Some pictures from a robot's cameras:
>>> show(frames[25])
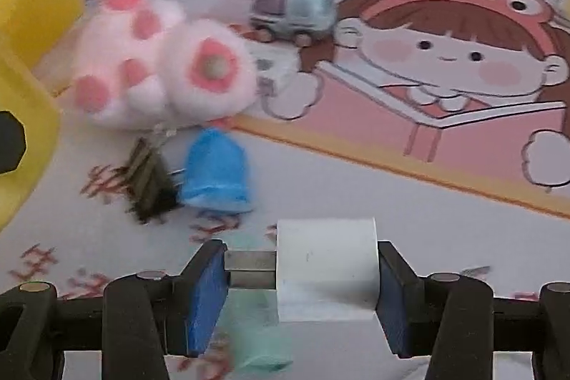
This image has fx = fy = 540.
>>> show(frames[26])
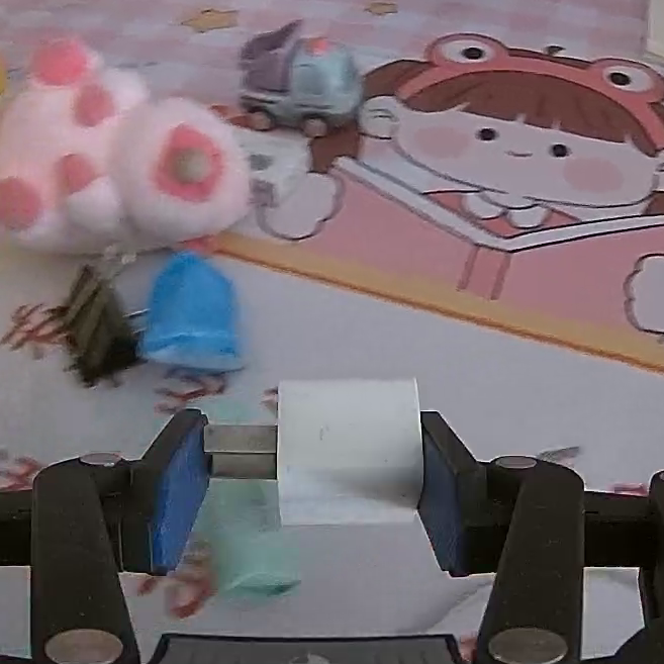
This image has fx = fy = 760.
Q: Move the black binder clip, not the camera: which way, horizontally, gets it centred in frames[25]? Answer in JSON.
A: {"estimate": "right"}
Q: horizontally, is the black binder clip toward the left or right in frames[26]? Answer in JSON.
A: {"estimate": "left"}
